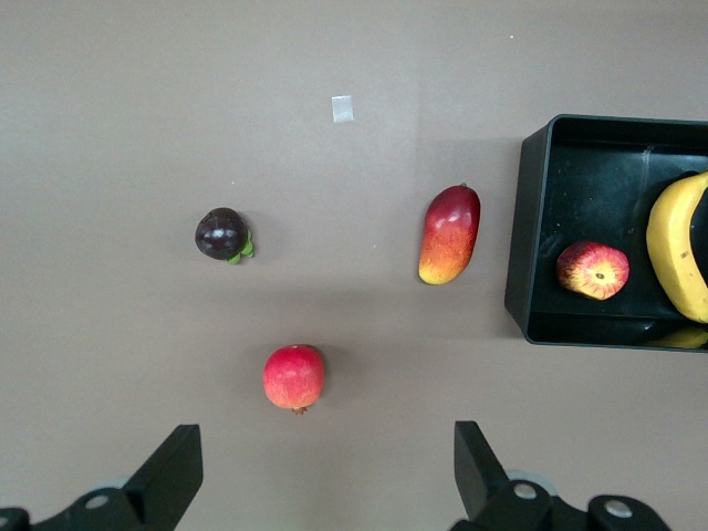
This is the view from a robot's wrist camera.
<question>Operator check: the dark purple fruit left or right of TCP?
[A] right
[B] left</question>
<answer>[B] left</answer>
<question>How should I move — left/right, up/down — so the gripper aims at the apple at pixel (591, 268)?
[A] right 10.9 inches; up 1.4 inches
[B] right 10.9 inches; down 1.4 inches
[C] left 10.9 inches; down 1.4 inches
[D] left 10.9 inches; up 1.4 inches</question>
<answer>[A] right 10.9 inches; up 1.4 inches</answer>
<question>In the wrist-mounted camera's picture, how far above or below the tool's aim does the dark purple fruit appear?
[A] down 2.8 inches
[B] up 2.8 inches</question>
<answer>[B] up 2.8 inches</answer>
